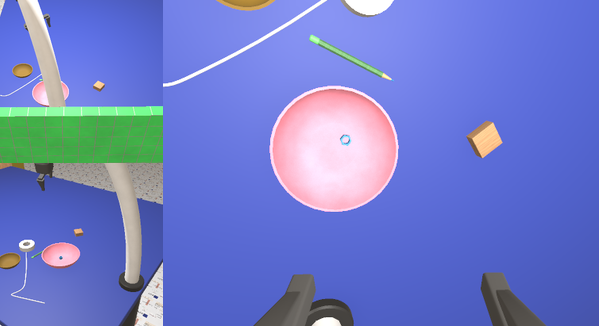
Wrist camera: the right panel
In this image, how far are the gripper's fingertips from the block @ column 484, row 139? Around 38.9 cm to the block @ column 484, row 139.
